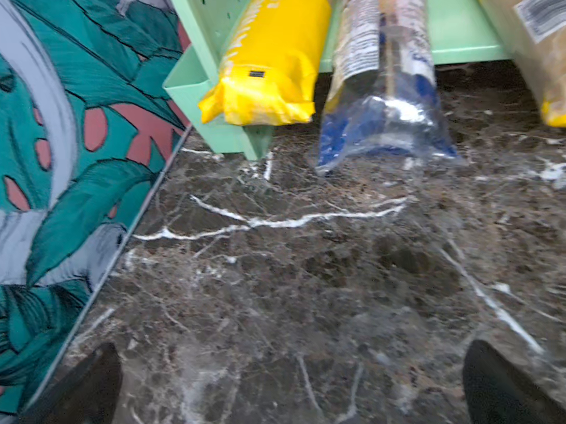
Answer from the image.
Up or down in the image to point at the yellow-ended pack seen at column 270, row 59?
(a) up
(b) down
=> a
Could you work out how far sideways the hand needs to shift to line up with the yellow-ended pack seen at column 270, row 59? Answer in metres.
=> Left by 0.01 m.
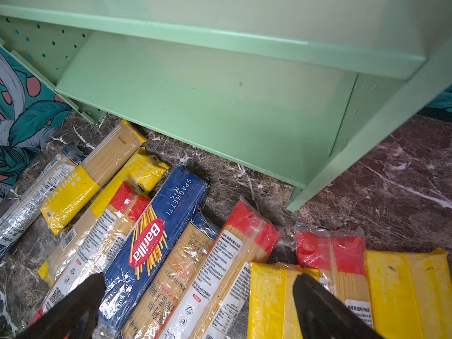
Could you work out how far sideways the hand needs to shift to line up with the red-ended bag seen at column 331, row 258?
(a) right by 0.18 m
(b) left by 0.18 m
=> a
